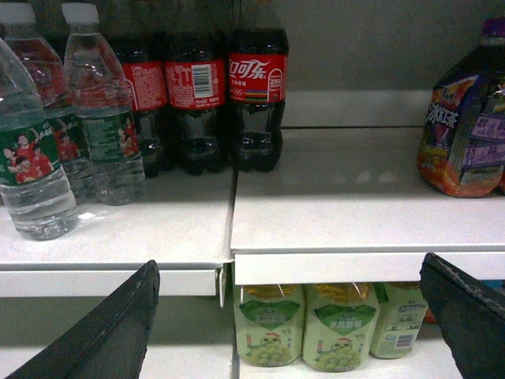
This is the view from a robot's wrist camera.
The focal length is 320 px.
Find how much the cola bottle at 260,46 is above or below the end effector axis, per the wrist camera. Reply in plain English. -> Measured in the wrist cam image, the cola bottle at 260,46's vertical distance from the end effector's aim line is 3.3 cm up.
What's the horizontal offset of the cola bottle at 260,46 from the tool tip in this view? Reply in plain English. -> The arm's lateral step to align the jaws with the cola bottle at 260,46 is 1.2 cm left.
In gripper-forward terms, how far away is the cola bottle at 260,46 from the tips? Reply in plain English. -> The approach-axis offset between the TCP and the cola bottle at 260,46 is 35.7 cm.
